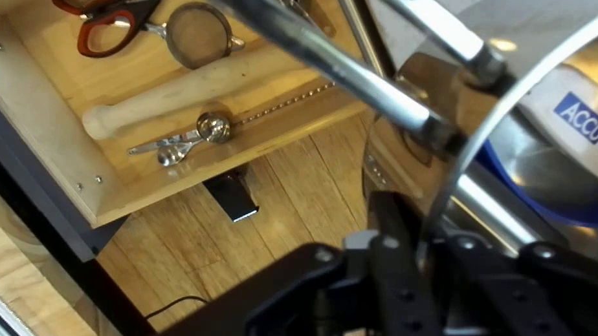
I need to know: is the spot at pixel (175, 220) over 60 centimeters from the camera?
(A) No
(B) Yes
B

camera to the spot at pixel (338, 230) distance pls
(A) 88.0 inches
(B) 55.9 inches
B

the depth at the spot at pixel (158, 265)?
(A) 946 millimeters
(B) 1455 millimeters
B

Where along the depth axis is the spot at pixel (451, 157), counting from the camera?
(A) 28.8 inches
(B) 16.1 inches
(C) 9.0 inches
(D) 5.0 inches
D

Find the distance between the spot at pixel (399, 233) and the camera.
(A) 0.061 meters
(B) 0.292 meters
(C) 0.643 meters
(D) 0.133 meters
D

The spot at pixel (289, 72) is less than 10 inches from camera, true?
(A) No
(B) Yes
A

